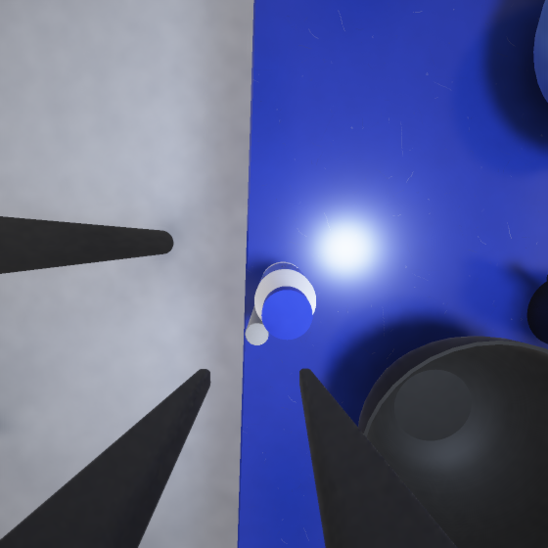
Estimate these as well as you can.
Prompt: What's farther from the viewpoint: pixel (374, 33) or the bowl seen at (469, 436)? Format: JSON
Response: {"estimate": "bowl seen at (469, 436)"}

Prompt: Compared with the bottle seen at (286, 301), is the cylinder seen at (255, 330) closer to the camera? Format: JSON
Response: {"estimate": false}

Prompt: Is it more than 12cm from the camera to pixel (508, 287)? Format: JSON
Response: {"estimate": true}

Prompt: Can you tell how far pixel (435, 360) is from the camera? In cm, please. Format: JSON
Response: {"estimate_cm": 26.5}

